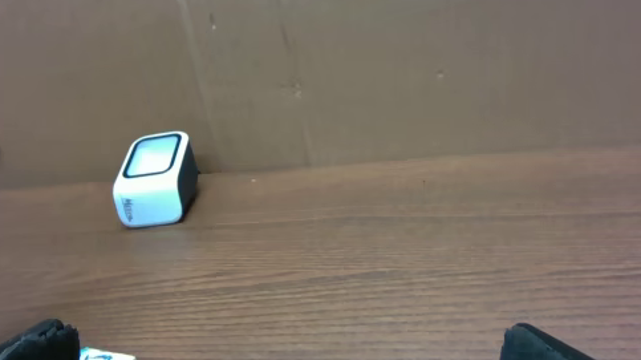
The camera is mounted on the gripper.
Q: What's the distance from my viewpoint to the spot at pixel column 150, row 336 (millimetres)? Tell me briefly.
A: 369 mm or so.
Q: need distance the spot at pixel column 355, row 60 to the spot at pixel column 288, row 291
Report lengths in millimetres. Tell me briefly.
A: Looks like 334 mm.
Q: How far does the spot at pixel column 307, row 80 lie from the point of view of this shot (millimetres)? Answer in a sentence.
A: I'd say 611 mm.
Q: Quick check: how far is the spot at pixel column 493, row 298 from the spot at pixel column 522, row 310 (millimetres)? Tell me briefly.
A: roughly 23 mm
